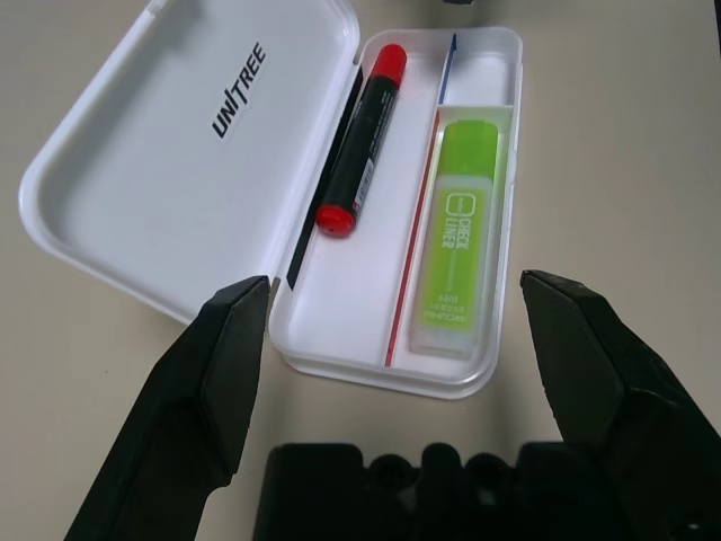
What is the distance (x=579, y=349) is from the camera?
89 mm

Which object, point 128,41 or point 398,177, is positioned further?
point 398,177

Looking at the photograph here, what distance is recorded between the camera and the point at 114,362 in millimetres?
186

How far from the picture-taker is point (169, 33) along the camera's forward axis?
16.1cm

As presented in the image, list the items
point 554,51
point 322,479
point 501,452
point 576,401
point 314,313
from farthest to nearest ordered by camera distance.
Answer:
1. point 554,51
2. point 314,313
3. point 501,452
4. point 576,401
5. point 322,479

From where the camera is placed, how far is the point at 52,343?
0.643 ft

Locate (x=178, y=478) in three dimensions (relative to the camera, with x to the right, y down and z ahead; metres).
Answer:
(-0.032, 0.036, 0.077)

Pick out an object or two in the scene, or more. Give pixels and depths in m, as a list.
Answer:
- lime-green highlighter [456, 237]: 0.179 m
- red marker [363, 140]: 0.213 m

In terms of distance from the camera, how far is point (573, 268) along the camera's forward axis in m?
0.18

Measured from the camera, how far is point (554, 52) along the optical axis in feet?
0.81

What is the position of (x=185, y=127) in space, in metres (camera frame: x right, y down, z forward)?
(-0.066, -0.053, 0.163)

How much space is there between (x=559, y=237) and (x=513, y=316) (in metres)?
0.04

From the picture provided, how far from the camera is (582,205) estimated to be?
0.19 m

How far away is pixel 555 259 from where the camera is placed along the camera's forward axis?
182mm

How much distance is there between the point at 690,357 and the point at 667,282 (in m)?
0.03

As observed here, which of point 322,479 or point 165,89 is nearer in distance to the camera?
point 322,479

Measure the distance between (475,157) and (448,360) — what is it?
3.72 inches

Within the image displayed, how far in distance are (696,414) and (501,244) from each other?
12.3cm
